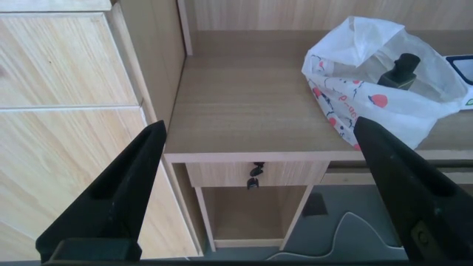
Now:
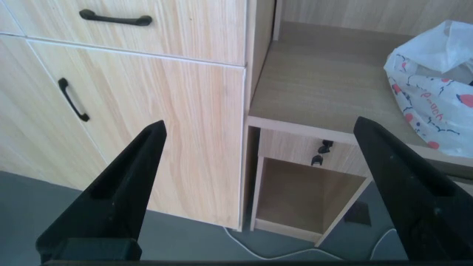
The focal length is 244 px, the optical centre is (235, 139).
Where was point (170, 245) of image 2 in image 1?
out of view
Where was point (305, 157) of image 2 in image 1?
[240, 179]
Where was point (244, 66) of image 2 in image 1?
[139, 104]
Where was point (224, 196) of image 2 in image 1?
[171, 231]
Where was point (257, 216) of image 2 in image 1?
[215, 238]
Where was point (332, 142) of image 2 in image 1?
[263, 163]
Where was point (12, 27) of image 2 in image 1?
out of view
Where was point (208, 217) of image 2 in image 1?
[163, 252]
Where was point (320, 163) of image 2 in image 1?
[256, 184]
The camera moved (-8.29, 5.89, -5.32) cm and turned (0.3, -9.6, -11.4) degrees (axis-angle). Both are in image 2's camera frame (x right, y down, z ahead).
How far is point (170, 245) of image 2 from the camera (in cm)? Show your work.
In image 1: out of view, so can't triangulate
Depth by eye ~ 103.8 cm
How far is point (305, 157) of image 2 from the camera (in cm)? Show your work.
In image 1: (240, 179)
Lens distortion: small
With the camera's turn undone = (240, 179) rotated by (-0.3, 9.6, 11.4) degrees = (273, 185)
Shift in x = 273 - 305 = -32 px
Pixels from centre = 273 - 235 = 38 px
Depth = (focal length * move right - pixels from centre * move ahead) / shift = (244 * (-8.29) - 38 * (-5.32)) / (-32) = (-2022.76 - (-202.16)) / (-32) = -1820.6 / (-32) = 56.9 cm
